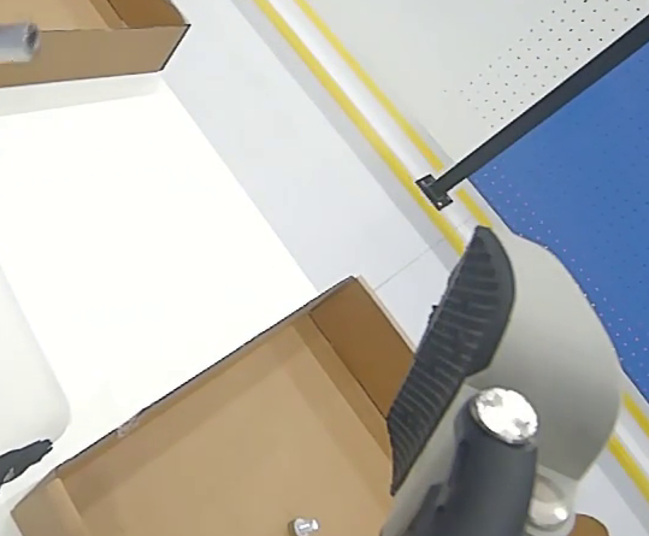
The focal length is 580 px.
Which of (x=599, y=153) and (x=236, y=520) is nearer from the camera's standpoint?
(x=236, y=520)

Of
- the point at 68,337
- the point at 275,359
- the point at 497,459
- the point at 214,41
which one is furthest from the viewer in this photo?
the point at 214,41

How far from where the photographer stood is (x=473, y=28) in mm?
1805

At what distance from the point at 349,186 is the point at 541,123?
58.3 cm

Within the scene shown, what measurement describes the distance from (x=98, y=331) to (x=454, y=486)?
0.357m

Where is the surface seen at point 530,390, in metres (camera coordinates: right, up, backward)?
(0.028, -0.017, -0.091)

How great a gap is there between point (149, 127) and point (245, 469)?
0.306 m

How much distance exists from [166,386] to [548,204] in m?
1.685

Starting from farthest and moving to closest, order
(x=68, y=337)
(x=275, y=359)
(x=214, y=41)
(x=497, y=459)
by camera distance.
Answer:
(x=214, y=41) → (x=275, y=359) → (x=68, y=337) → (x=497, y=459)

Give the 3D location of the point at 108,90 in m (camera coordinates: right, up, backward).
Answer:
(-0.201, 0.161, -0.509)

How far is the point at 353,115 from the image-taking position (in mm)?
1963

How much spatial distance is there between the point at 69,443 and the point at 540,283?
0.328 m

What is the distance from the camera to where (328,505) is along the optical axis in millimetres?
447

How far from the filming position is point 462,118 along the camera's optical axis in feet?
6.328

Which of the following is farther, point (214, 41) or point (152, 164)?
point (214, 41)

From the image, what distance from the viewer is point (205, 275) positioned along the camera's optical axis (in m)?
0.481

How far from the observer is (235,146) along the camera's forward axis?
1.551m

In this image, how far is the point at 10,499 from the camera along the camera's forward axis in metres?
0.303

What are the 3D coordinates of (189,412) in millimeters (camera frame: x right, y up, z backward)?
(-94, -102, -404)

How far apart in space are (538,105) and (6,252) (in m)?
1.721

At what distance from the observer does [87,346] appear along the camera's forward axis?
0.381m

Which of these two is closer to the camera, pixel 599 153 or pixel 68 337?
pixel 68 337

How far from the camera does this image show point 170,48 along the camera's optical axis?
1.799 ft
